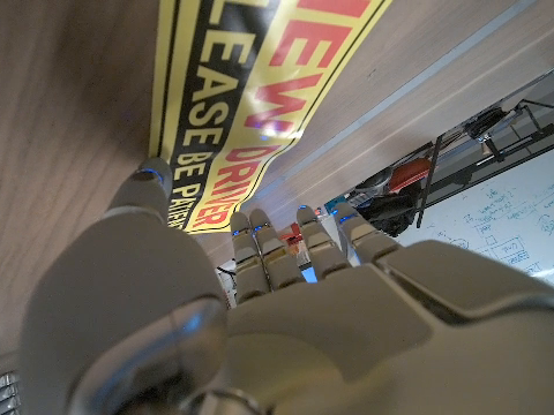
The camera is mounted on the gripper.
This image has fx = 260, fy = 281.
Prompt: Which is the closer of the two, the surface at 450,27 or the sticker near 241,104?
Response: The sticker near 241,104

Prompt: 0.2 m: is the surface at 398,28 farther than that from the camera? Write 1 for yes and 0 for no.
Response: 0

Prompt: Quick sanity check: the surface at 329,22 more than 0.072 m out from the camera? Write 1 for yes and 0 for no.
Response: 1

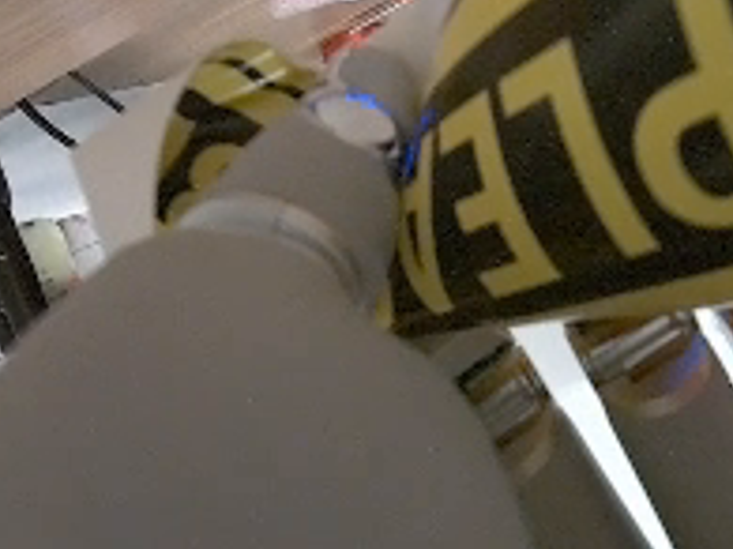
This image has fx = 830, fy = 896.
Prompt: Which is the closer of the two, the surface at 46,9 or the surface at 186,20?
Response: The surface at 46,9

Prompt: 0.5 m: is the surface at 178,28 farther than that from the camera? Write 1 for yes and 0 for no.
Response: 1

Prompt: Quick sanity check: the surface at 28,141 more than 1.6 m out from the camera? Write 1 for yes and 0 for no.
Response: 0

